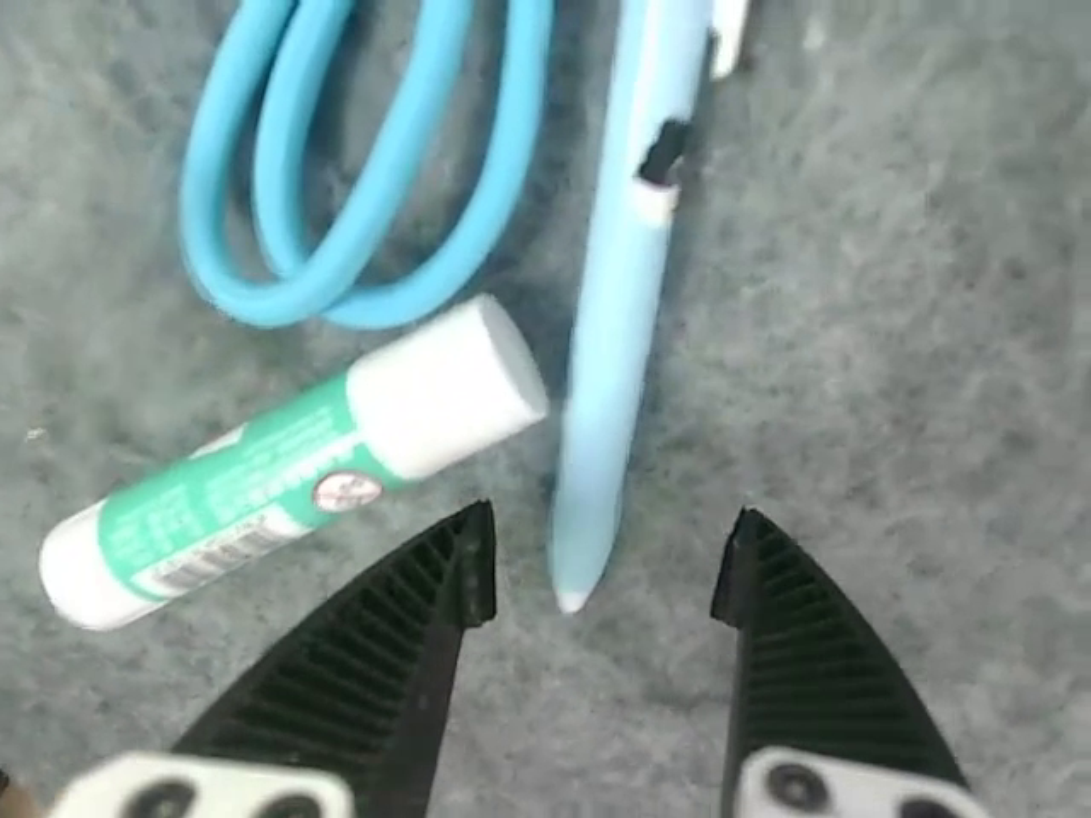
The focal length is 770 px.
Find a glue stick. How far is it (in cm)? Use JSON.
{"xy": [452, 387], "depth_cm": 10.4}
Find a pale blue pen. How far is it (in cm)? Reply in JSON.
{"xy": [660, 46], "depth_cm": 9.6}
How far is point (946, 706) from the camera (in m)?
0.149
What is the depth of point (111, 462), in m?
0.130
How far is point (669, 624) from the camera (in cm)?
14.2
